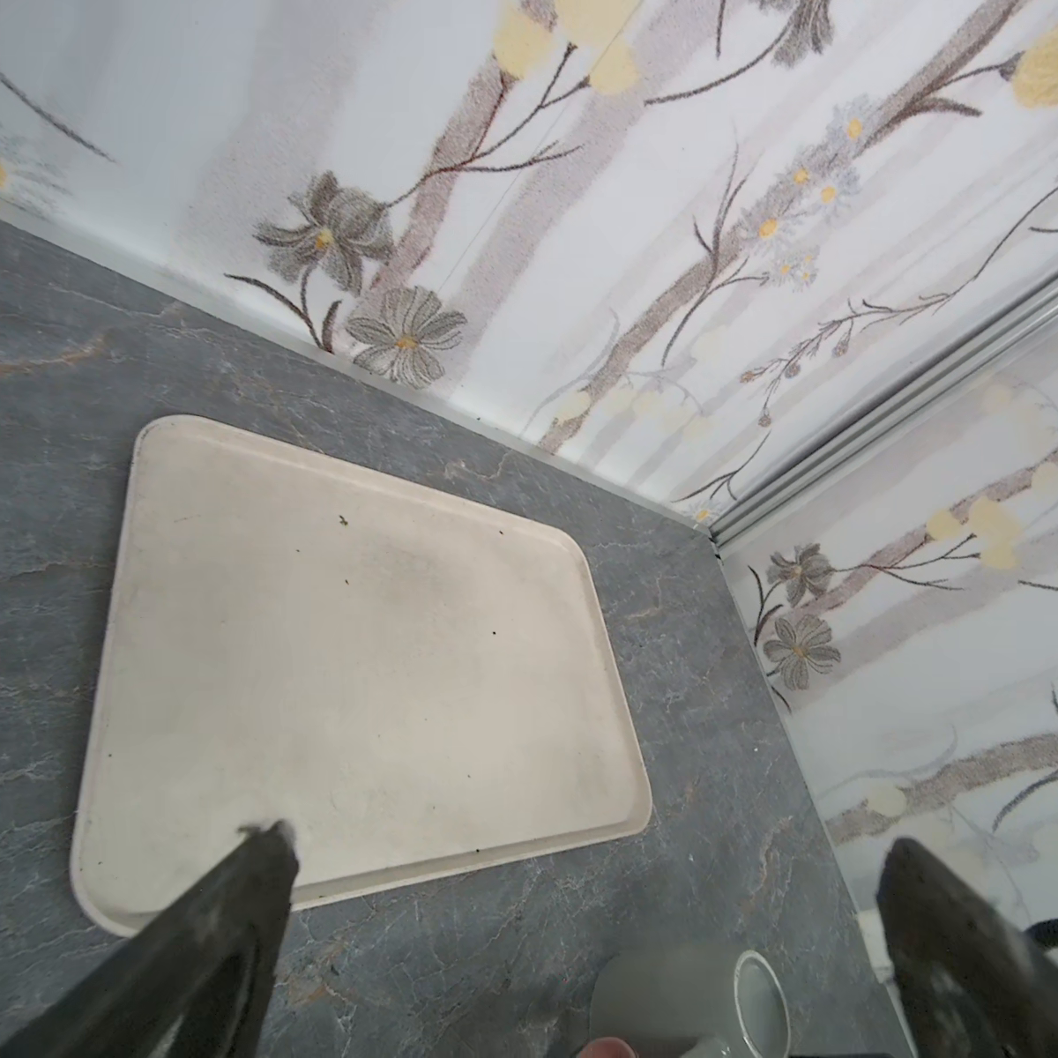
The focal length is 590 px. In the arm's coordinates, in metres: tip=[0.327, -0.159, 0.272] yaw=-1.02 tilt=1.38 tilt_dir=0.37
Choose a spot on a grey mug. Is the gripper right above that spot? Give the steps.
Grey mug: at (691, 1001)
Where the gripper would land: below the picture
Offset right in the picture ≈ 0.260 m
Offset up in the picture ≈ 0.045 m
Picture right, in the arm's axes = (cos(yaw), sin(yaw)) = (cos(-1.02), sin(-1.02)) = (0.523, -0.852)
Picture up, in the arm's axes = (-sin(yaw), cos(yaw)) = (0.852, 0.523)
Move = offset right × picture right + offset up × picture up = 0.260 × (0.523, -0.852) + 0.045 × (0.852, 0.523) = (0.174, -0.198) m
Goal = tip + move = (0.327, -0.159) + (0.174, -0.198) = (0.501, -0.357) m
Distance to move = √(0.174² + (-0.198)²) = 0.264 m
Lined up (within 0.02 m)? 0.264 ≥ 0.02, so no
